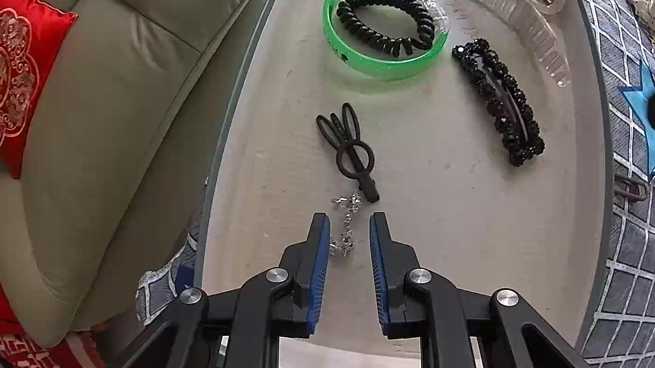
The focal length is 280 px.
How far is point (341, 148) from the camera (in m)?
0.150
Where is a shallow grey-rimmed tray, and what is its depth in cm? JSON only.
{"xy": [265, 28], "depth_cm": 14.4}
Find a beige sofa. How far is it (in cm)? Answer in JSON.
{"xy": [132, 56], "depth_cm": 28.3}
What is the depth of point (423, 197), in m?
0.145
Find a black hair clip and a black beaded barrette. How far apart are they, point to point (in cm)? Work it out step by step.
Black hair clip: at (348, 147), depth ≈ 15.0 cm
Black beaded barrette: at (501, 102), depth ≈ 14.6 cm
Gap in the image plane ≈ 9.3 cm
Depth gap = 15.0 − 14.6 = 0.4 cm
Total distance = √(gap in the image plane² + depth gap²) = √(9.3² + 0.4²) = 9.3 cm
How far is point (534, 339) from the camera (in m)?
0.051
